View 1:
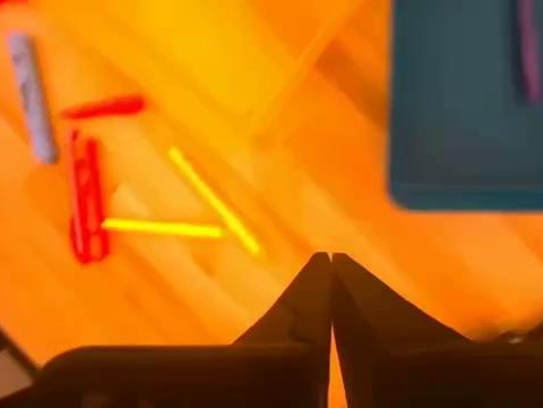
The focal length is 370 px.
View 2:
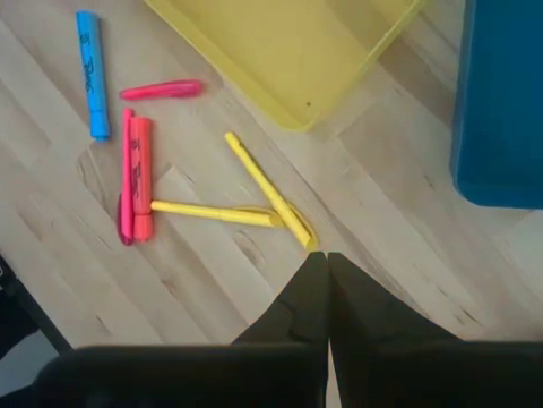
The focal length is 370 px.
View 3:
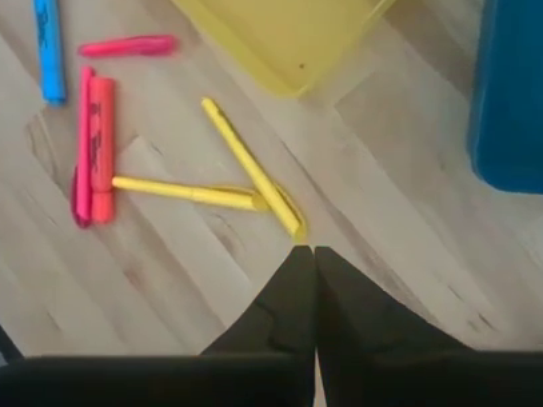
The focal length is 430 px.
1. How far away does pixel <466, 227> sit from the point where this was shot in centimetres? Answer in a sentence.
The z-distance from the camera to pixel <466, 227> is 31.3 centimeters.
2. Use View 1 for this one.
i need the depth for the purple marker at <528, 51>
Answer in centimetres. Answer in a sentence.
The purple marker at <528, 51> appears at a camera distance of 26.0 centimeters.
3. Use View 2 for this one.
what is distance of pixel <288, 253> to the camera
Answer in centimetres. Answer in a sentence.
Pixel <288, 253> lies at roughly 34.6 centimeters from the camera.
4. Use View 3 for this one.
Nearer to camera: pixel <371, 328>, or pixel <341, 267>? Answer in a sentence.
Measured from the camera, the closer of pixel <371, 328> and pixel <341, 267> is pixel <371, 328>.
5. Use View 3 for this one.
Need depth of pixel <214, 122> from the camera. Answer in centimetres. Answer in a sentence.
The depth at pixel <214, 122> is 33.7 centimeters.
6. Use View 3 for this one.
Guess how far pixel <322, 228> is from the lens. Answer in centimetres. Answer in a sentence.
Relative to the camera, pixel <322, 228> sits at a depth of 33.7 centimeters.
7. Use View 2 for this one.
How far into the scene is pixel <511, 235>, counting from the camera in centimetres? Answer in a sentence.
Pixel <511, 235> appears at a camera distance of 29.2 centimeters.
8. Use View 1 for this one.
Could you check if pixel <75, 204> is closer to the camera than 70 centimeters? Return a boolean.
True
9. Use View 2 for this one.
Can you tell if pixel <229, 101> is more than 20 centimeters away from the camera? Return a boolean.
True
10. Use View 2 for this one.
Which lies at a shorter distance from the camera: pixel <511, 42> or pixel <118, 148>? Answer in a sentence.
When pixel <511, 42> and pixel <118, 148> are compared by distance to the camera, the closer is pixel <511, 42>.
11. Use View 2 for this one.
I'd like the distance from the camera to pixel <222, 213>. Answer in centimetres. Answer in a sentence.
The picture puts pixel <222, 213> at a depth of 35.0 centimeters.
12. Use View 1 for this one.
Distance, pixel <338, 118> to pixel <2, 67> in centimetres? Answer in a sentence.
Pixel <2, 67> lies at a distance from pixel <338, 118> of about 33.6 centimeters.
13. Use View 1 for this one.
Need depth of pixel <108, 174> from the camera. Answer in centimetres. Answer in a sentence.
Looking through the camera, pixel <108, 174> is about 37.2 centimeters away.
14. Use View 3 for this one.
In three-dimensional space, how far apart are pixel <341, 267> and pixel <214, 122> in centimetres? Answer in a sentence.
Measured in 3D, the distance from pixel <341, 267> to pixel <214, 122> is 26.4 centimeters.
